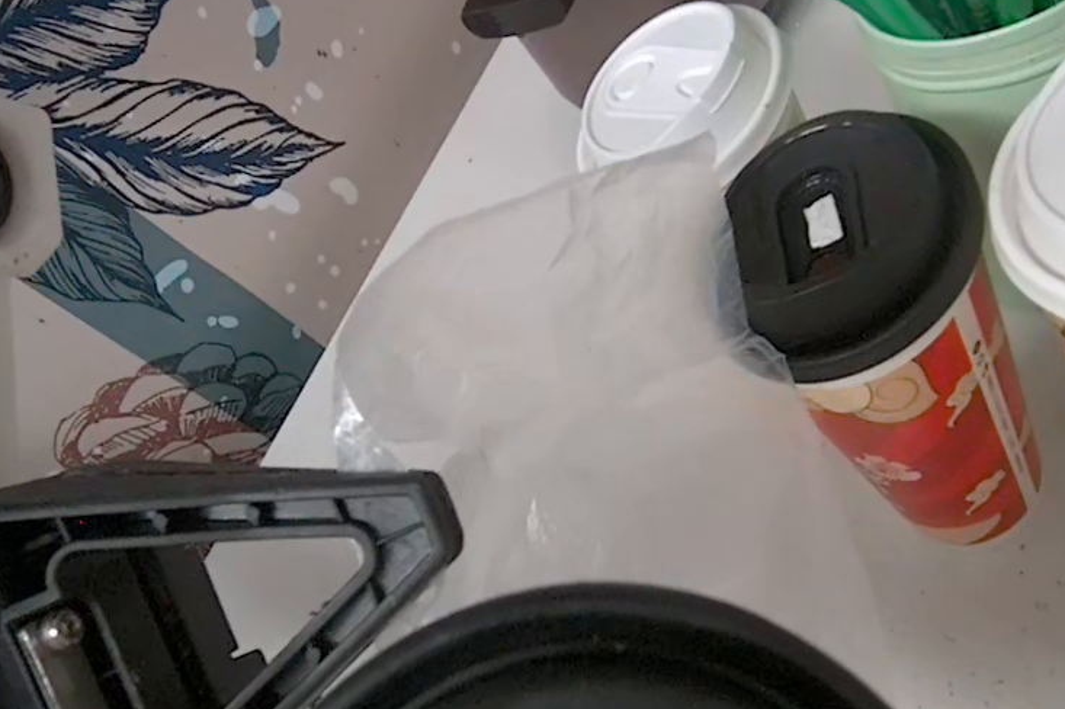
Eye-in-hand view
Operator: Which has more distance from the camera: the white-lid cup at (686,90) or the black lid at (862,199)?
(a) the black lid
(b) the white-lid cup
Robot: b
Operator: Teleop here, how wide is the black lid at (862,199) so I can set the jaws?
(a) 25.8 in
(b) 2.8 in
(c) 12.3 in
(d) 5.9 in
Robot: b
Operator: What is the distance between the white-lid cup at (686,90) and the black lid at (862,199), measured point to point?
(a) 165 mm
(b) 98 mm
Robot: b
